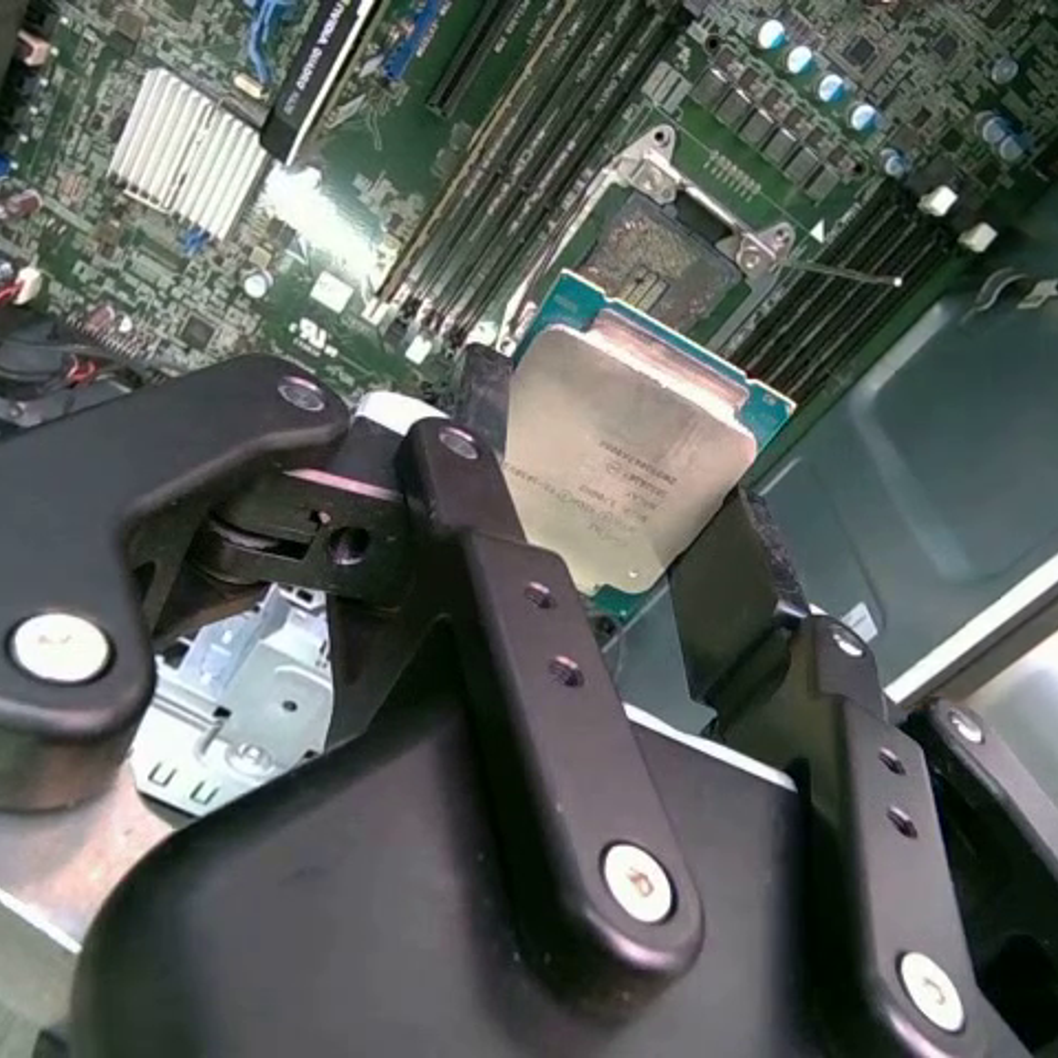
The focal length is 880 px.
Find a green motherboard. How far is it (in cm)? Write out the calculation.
Position in the image: (682, 153)
Edges: (18, 200), (1034, 200)
Size in pixels = 1034 − 18 = 1016 px
True size ≈ 36.3 cm
Distance from the camera = focal length × true size / size in pixels = 880 × 36.3 / 1016 = 31.4 cm
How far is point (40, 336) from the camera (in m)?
0.344
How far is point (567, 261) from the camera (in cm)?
32.1
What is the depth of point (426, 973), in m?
0.056
